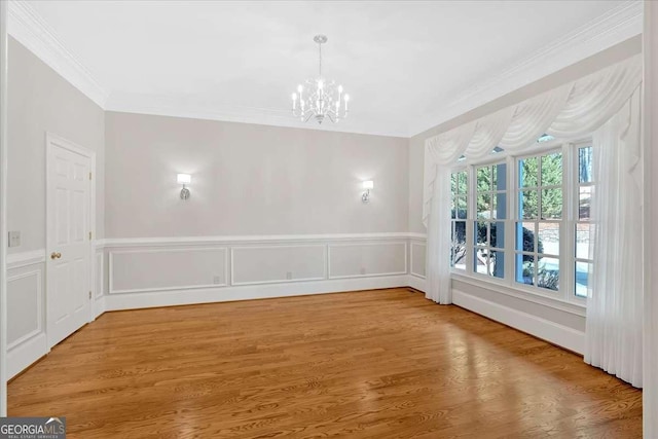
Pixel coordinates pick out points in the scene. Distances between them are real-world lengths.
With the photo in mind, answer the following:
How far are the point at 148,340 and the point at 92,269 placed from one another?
4.63 ft

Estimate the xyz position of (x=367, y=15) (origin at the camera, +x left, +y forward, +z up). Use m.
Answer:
(-0.33, 2.79, 1.72)

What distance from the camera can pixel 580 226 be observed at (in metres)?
3.31

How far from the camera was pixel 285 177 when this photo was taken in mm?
5391

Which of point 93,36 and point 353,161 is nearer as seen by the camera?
point 93,36

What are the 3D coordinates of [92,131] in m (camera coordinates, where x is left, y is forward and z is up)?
(3.02, 4.21, 1.13)

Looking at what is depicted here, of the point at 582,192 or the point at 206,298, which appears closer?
the point at 582,192

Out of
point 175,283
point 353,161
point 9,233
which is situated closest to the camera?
point 9,233

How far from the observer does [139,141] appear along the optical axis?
4691 mm

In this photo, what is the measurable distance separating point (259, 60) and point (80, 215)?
2809mm

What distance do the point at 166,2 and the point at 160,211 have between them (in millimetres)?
2936

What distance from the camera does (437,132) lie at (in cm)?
522

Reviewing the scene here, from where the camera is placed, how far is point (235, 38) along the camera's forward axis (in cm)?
312

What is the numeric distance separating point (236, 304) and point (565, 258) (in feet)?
13.8

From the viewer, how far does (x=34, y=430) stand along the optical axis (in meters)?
1.81

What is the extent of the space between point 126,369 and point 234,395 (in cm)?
114

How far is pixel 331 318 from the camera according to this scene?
4.34m

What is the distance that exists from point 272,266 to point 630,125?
454cm

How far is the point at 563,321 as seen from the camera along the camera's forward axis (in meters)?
3.37

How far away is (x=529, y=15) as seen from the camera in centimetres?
278

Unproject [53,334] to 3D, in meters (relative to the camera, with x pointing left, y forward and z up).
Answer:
(2.82, 3.38, -1.18)

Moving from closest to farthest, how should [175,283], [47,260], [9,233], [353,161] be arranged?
[9,233] → [47,260] → [175,283] → [353,161]

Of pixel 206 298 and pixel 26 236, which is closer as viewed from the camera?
pixel 26 236
